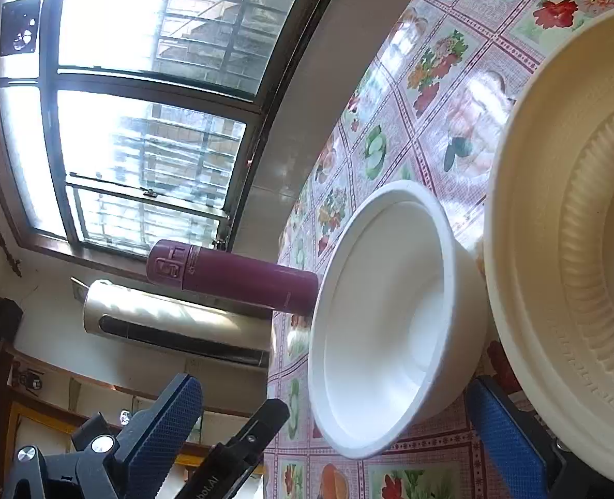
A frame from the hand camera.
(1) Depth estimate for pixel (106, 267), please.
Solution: 1.941 m
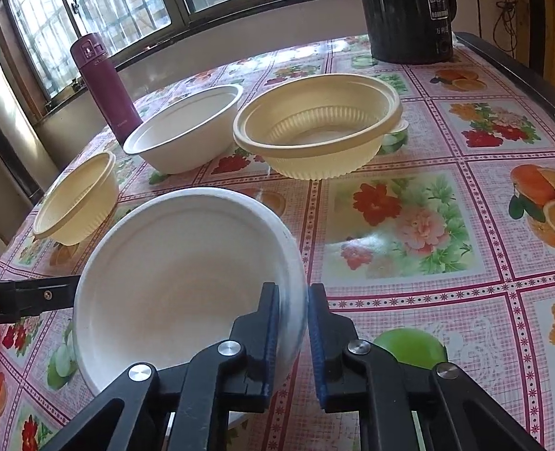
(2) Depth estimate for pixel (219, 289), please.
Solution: 0.174 m
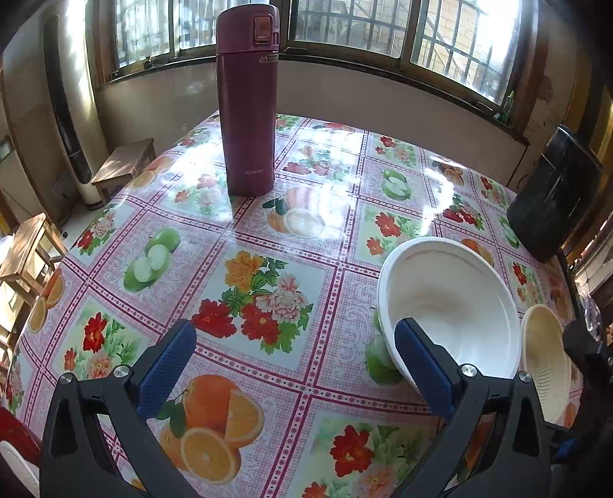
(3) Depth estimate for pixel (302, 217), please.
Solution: 0.268 m
